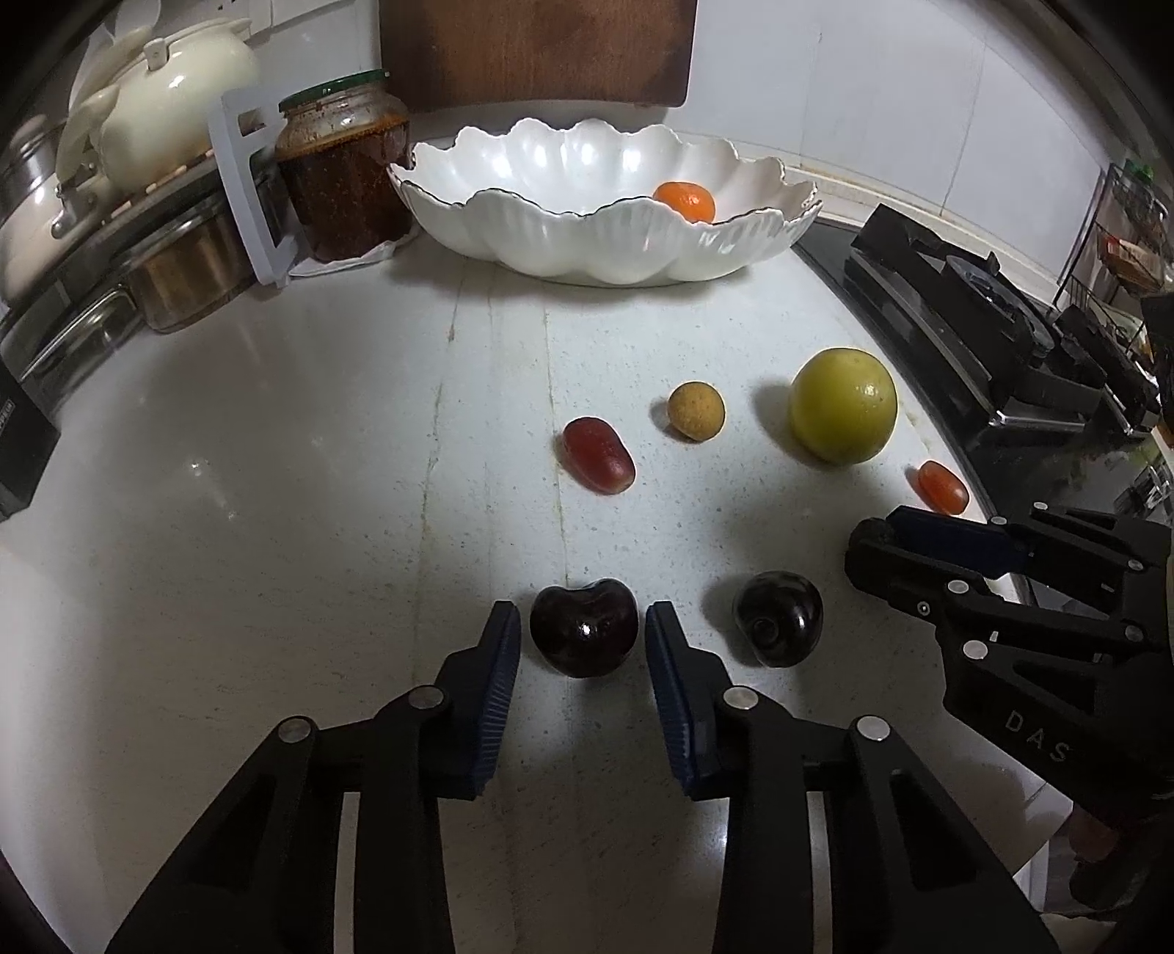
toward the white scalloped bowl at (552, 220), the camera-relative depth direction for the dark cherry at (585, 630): farther
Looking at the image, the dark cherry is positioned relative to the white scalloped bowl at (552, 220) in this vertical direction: down.
